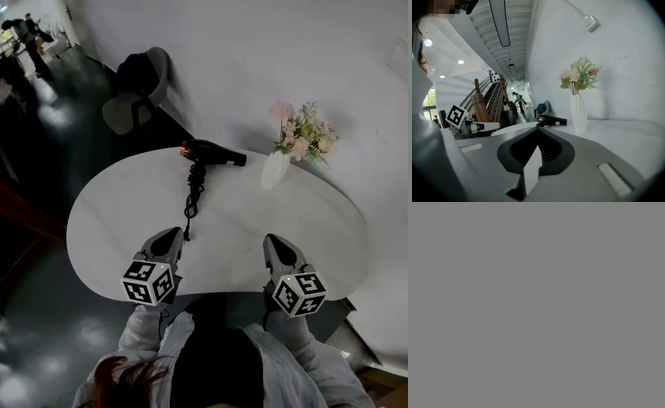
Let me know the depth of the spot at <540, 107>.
Around 4.9 feet.
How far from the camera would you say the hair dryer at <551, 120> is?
1.4 feet.
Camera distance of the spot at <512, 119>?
I'd estimate 7.8 feet.
